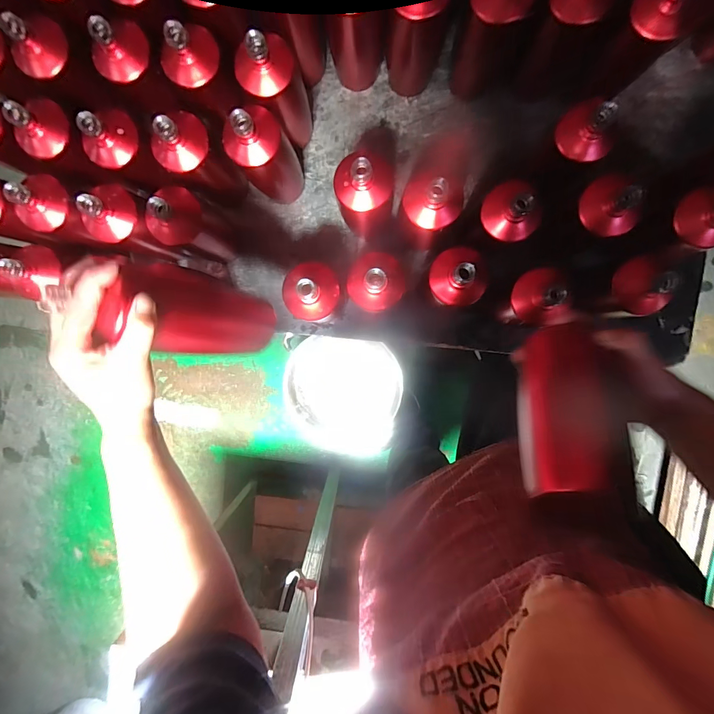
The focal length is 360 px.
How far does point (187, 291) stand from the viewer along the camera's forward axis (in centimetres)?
39.1

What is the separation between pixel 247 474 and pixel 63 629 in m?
0.993

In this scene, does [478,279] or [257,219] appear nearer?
[478,279]

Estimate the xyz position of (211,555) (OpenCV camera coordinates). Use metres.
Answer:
(-0.129, 0.176, 0.323)

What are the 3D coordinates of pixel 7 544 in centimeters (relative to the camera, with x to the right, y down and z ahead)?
(-127.4, 68.1, 132.6)

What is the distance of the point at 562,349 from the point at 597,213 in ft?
0.789

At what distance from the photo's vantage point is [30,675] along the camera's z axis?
1.397m

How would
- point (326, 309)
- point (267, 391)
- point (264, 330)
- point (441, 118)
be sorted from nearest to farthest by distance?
1. point (264, 330)
2. point (326, 309)
3. point (441, 118)
4. point (267, 391)

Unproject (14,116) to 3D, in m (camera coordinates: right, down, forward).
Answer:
(-0.435, -0.306, 0.463)

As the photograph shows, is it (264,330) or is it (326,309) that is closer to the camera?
(264,330)

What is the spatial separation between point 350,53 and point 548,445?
1.986 feet

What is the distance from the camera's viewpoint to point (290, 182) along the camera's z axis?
601 millimetres

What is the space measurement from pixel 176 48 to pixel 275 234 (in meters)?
0.270

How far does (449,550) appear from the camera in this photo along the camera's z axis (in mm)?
414

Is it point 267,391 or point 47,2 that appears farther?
point 267,391

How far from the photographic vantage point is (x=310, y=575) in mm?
699

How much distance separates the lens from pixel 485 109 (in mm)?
601

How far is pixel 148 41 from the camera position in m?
0.484

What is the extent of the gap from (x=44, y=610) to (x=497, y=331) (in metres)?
1.854

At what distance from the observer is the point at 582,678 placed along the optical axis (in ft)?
0.500

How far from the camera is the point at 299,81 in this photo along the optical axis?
508mm

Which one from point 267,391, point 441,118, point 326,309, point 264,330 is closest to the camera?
point 264,330

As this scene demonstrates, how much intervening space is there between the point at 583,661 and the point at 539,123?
69.5 centimetres
